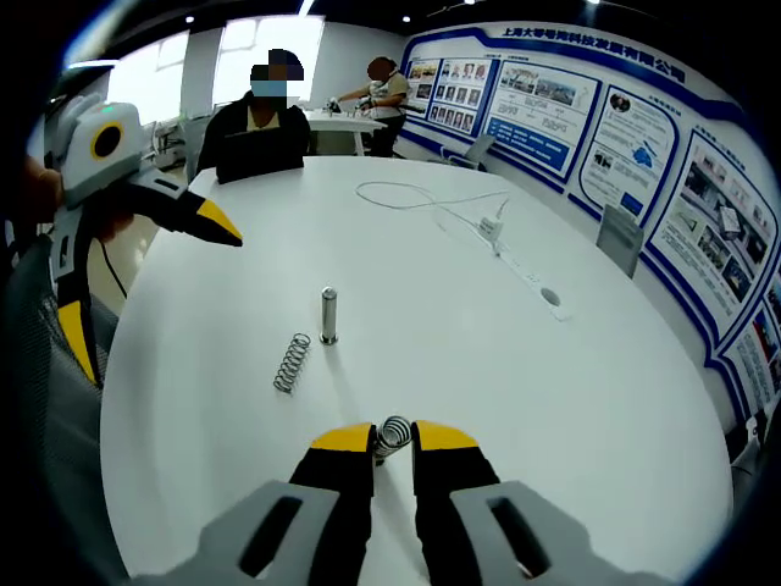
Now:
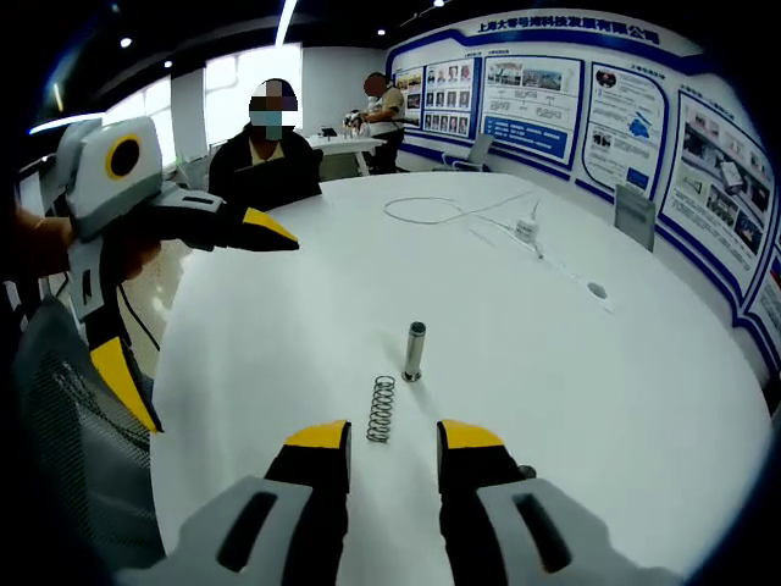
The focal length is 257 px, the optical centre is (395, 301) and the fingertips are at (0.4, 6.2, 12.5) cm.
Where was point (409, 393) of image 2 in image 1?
[322, 354]
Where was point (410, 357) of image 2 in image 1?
[325, 320]
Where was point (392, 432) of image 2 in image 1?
[297, 385]
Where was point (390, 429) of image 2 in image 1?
[295, 382]
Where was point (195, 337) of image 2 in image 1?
[156, 294]
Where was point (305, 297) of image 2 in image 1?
[259, 261]
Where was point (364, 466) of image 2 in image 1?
[268, 411]
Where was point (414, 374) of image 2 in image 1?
[330, 337]
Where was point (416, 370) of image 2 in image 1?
[332, 334]
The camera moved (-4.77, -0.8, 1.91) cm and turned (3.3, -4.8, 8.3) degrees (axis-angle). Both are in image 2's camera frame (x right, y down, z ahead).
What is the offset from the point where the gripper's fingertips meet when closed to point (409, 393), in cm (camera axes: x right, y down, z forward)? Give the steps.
Match in image 1: (322, 354)
Lens distortion: small
With the camera's turn undone = (322, 354) rotated by (-3.3, 4.8, -8.3) degrees = (353, 377)
Disparity in x = 353 - 409 = -56 px
Pixels from centre = 353 - 395 = -42 px
Depth = (focal length × move right - pixels from centre × move ahead) / disparity = (257 × (-4.77) - (-42) × 1.91) / (-56) = (-1225.89 - (-80.22)) / (-56) = -1145.67 / (-56) = 20.5 cm
Right of the camera ≈ 1.2 cm
Down from the camera ≈ 7.7 cm
Offset = (right, down, depth) - fingertips = (1.2, 7.7, 20.5) - (0.4, 6.2, 12.5) = (0.8, 1.5, 8.0) cm
Between the fingers? no
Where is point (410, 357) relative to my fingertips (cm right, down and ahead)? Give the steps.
Match in image 1: (325, 320)
Lens distortion: small
With the camera's turn undone = (325, 320) rotated by (-3.3, 4.8, -8.3) degrees = (352, 343)
Disparity in x = 352 - 410 = -58 px
Pixels from centre = 352 - 395 = -43 px
Depth = (focal length × move right - pixels from centre × move ahead) / disparity = (257 × (-4.77) - (-43) × 1.91) / (-58) = (-1225.89 - (-82.13)) / (-58) = -1143.76 / (-58) = 19.7 cm
Right of the camera = (x - centre x) × depth / focal length = (410 - 395) × 19.7 / 257 = 1.1 cm
Down from the camera = (y - centre y) × depth / focal length = (357 - 301) × 19.7 / 257 = 4.3 cm
Offset = (right, down, depth) - fingertips = (1.1, 4.3, 19.7) - (0.4, 6.2, 12.5) = (0.7, -1.9, 7.2) cm
Between the fingers? no
